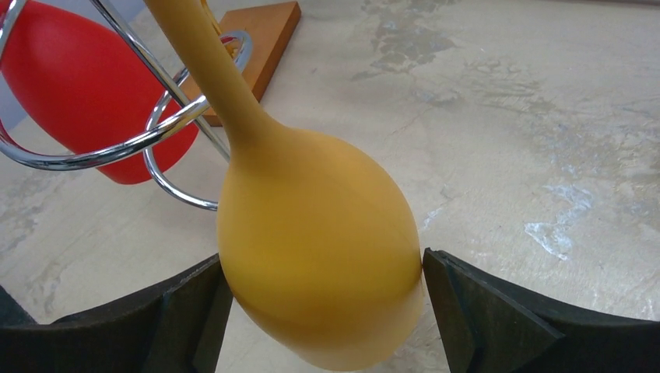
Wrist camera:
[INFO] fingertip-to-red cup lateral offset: Left 144 mm.
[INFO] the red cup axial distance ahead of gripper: 103 mm.
